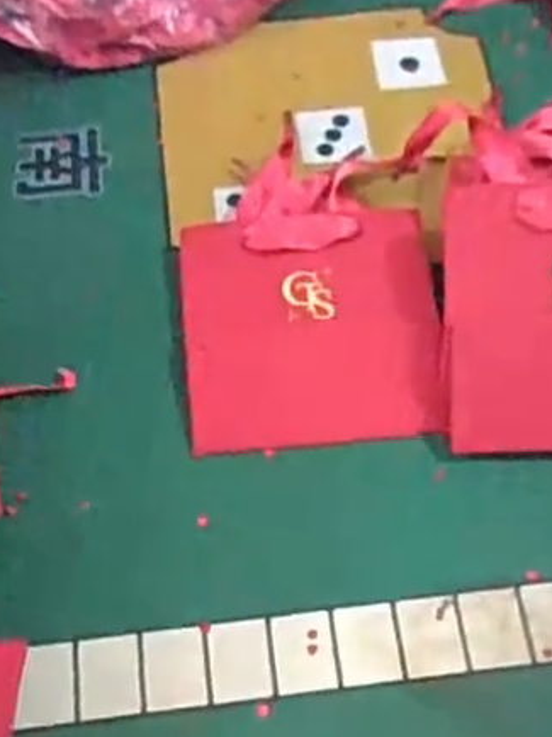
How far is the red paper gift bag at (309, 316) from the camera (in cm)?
58.0
